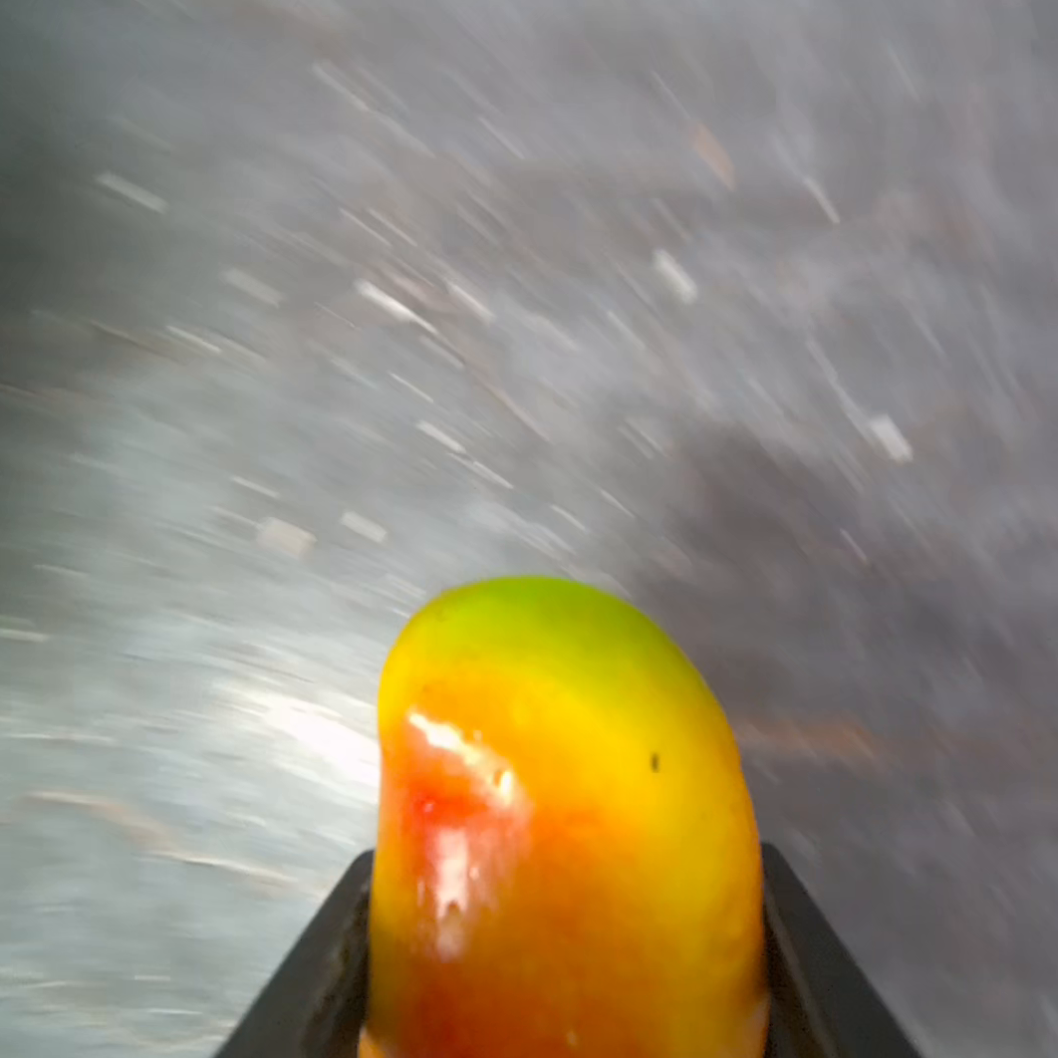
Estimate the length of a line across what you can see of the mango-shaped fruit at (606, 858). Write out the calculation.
True size ≈ 4.4 cm
Endpoints: (376, 858), (760, 858)
Size in pixels = 760 − 376 = 384 px
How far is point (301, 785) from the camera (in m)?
0.15
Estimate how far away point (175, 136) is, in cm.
16.6
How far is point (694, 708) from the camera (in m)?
0.08
